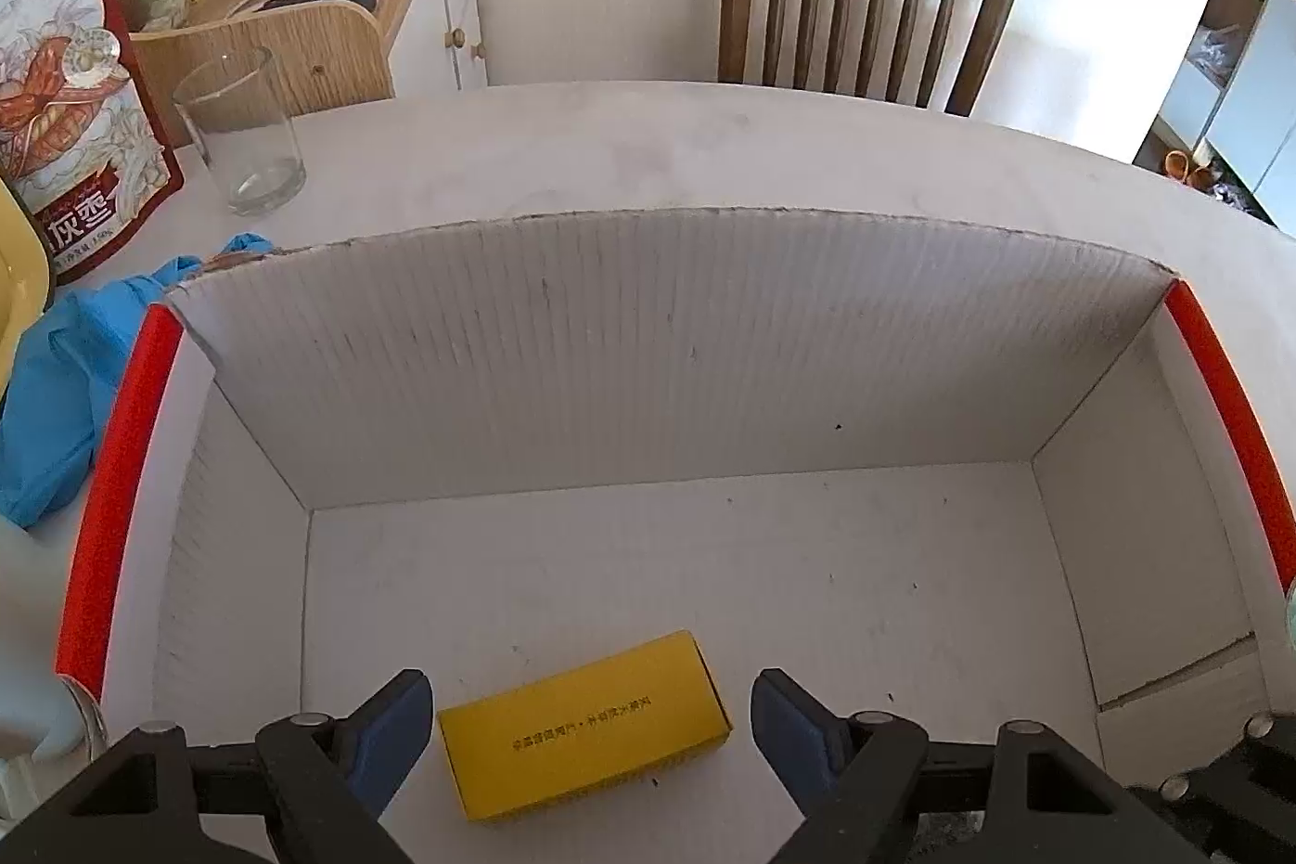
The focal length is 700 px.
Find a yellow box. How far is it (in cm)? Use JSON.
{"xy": [608, 720], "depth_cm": 16.6}
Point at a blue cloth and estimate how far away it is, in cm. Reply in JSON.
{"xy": [31, 470], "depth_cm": 21.0}
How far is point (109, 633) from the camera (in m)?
0.108
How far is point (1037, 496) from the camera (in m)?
0.226
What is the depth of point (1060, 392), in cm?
19.1
